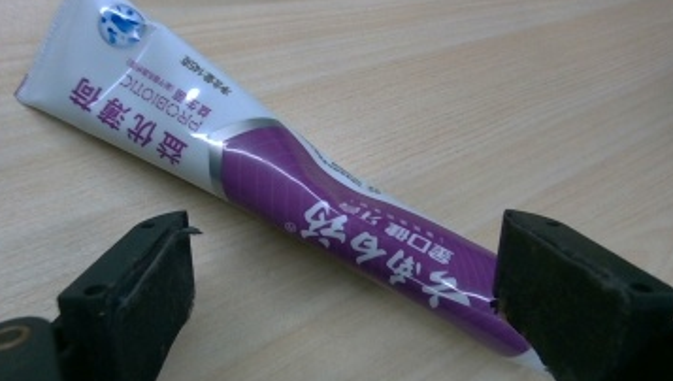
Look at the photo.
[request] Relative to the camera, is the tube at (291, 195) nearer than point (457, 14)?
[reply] Yes
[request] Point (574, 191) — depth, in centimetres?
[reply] 19.6 cm
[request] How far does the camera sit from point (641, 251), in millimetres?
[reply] 197 mm
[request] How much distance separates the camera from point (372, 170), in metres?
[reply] 0.160 m
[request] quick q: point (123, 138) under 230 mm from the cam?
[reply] Yes
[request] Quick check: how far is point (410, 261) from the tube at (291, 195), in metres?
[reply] 0.039 m
